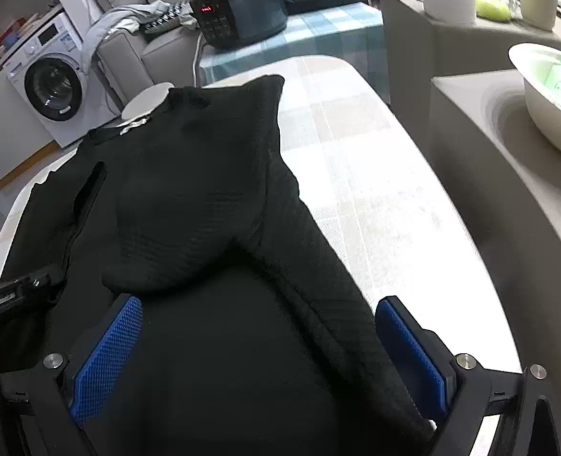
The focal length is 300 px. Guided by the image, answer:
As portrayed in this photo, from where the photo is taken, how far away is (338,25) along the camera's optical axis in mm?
745

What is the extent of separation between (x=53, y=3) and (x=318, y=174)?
86.23 inches

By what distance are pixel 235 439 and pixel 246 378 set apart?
4.3cm

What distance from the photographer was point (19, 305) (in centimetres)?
20.5

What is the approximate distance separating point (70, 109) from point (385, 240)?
6.922 feet

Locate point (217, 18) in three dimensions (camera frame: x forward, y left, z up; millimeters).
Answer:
(730, 181, 644)

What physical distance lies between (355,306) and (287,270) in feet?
0.171

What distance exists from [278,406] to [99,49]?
6.047 feet

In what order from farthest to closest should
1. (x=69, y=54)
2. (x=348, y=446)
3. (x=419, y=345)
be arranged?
(x=69, y=54), (x=348, y=446), (x=419, y=345)

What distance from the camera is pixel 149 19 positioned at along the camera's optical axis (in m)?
1.323

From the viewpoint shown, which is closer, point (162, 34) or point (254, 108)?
point (254, 108)

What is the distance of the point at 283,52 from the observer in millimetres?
755

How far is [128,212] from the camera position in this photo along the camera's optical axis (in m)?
0.279

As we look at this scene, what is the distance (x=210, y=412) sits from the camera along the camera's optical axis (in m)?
0.164

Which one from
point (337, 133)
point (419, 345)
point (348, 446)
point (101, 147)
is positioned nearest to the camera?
point (419, 345)

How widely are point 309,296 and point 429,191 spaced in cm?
12.4

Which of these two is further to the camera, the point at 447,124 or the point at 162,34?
the point at 162,34

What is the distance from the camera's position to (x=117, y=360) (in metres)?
0.084

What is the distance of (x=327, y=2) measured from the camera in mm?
887

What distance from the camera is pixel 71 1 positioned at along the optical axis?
1028 millimetres

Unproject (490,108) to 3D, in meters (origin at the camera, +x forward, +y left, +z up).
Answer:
(0.175, -0.167, 0.090)

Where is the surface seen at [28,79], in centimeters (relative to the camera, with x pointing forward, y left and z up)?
(119.7, 160.2, 95.6)

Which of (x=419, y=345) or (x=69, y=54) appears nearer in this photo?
(x=419, y=345)
